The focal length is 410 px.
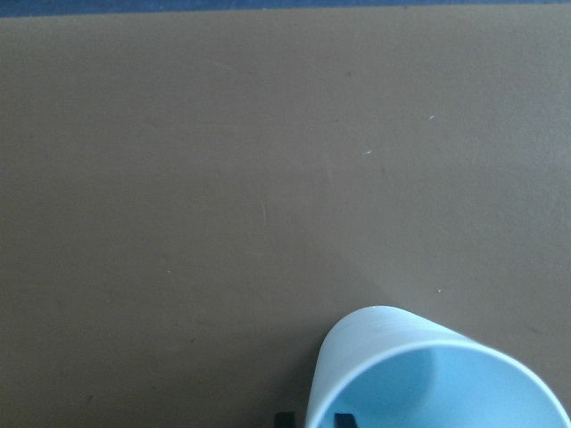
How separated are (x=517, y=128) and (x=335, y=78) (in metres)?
0.088

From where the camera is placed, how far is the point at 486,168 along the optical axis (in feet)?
0.636

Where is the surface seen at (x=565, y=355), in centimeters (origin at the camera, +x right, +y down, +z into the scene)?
(13.1, 6.5, 19.3)

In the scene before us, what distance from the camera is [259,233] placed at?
0.196 m

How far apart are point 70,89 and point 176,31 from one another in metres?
0.058

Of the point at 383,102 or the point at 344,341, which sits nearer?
the point at 344,341

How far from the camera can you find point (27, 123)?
19.8 cm

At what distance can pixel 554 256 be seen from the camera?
19.3cm

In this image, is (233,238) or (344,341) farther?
(233,238)

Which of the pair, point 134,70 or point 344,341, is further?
point 134,70

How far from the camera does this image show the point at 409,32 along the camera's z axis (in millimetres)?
194

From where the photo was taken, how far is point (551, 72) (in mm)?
193

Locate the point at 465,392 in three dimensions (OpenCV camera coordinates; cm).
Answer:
(7.9, 7.8, 18.2)

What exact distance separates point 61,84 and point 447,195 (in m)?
0.190

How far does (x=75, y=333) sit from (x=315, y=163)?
0.459ft

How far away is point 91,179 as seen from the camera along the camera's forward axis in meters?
0.197

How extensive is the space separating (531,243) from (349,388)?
108 mm

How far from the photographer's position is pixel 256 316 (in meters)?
0.196

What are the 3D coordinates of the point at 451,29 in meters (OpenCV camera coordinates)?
(0.077, -0.087, 0.194)

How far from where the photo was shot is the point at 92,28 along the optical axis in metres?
0.197

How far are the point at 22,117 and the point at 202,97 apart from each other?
0.087m
